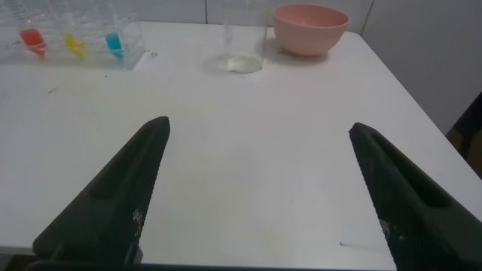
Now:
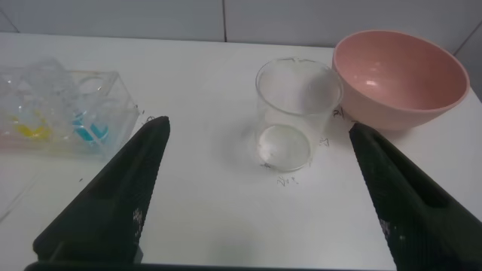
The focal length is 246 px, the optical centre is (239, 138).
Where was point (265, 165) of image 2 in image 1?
[231, 71]
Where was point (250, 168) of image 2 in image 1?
[221, 71]
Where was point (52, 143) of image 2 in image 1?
[84, 60]
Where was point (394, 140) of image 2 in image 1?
[316, 63]
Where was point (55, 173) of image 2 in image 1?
[87, 72]
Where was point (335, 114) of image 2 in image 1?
[279, 52]
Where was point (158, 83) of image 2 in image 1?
[159, 38]
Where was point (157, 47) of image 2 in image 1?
[159, 23]
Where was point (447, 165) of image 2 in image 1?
[349, 73]
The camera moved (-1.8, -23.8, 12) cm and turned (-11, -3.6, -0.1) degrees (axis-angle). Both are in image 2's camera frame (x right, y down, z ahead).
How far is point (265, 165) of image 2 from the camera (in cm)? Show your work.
Match in image 1: (231, 71)
Lens distortion: small
Corrected for the turn = (231, 71) rotated by (11, 3.6, 0.1) degrees = (247, 17)
Disparity in y = 17 - 165 = -148 px
Pixels from centre = 17 - 138 = -121 px
Depth = (focal length × move down - pixels from centre × move ahead) / disparity = (246 × (-23.8) - (-121) × 12) / (-148) = (-5854.8 - (-1452)) / (-148) = -4402.8 / (-148) = 29.7 cm
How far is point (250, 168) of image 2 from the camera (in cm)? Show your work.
Match in image 1: (221, 71)
Lens distortion: small
Corrected for the turn = (221, 71) rotated by (11, 3.6, 0.1) degrees = (236, 17)
Disparity in y = 17 - 168 = -151 px
Pixels from centre = 17 - 138 = -121 px
Depth = (focal length × move down - pixels from centre × move ahead) / disparity = (246 × (-23.8) - (-121) × 12) / (-151) = (-5854.8 - (-1452)) / (-151) = -4402.8 / (-151) = 29.2 cm
